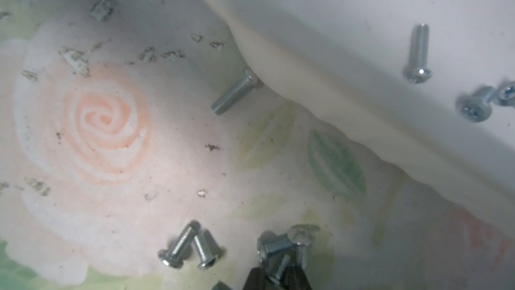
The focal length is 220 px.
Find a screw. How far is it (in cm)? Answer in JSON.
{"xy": [419, 74], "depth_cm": 9.9}
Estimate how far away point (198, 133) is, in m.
0.098
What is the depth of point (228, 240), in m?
0.098
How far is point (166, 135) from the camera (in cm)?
9.7
